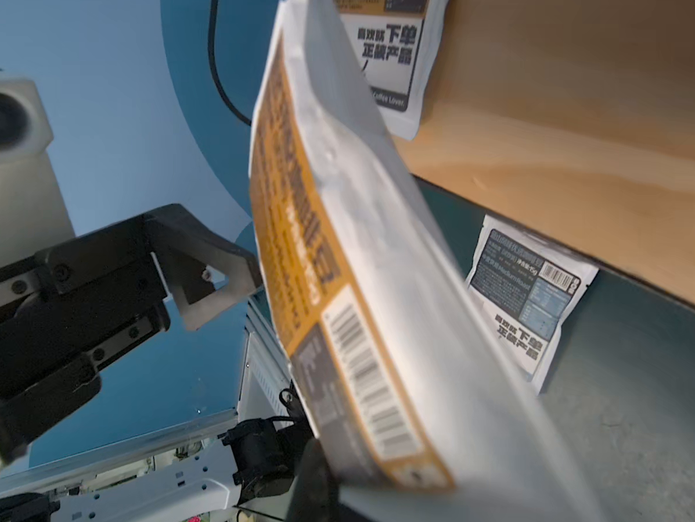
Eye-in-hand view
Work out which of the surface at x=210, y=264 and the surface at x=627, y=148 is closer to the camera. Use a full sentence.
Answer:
Comparing how far the surface at x=210, y=264 and the surface at x=627, y=148 are from the camera, the nearer is the surface at x=627, y=148.
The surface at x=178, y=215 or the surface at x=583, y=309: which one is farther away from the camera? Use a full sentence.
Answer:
For the surface at x=178, y=215 versus the surface at x=583, y=309, the deeper object is the surface at x=583, y=309.
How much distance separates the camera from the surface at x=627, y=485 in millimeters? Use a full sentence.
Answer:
In camera coordinates, the surface at x=627, y=485 has a depth of 291 millimetres.
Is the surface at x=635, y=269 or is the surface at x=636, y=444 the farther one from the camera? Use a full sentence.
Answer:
Between the surface at x=635, y=269 and the surface at x=636, y=444, the object deeper in the scene is the surface at x=636, y=444.
